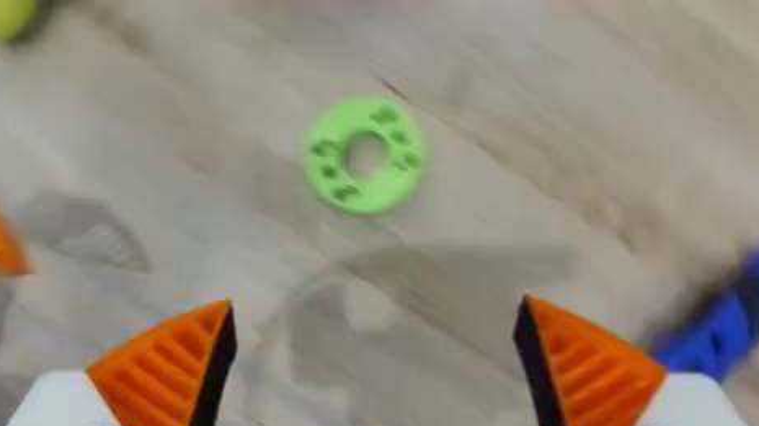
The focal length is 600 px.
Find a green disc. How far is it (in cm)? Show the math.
Pixel: (361, 116)
Edge pixels: (306, 156), (425, 156)
Size in the image = 425 - 306 = 119 px
True size ~ 8.9 cm
Distance from the camera = focal length * true size / size in the image = 600 * 8.9 / 119 = 44.9 cm
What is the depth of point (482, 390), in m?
0.472
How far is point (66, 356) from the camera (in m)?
0.466
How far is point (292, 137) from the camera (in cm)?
46.1
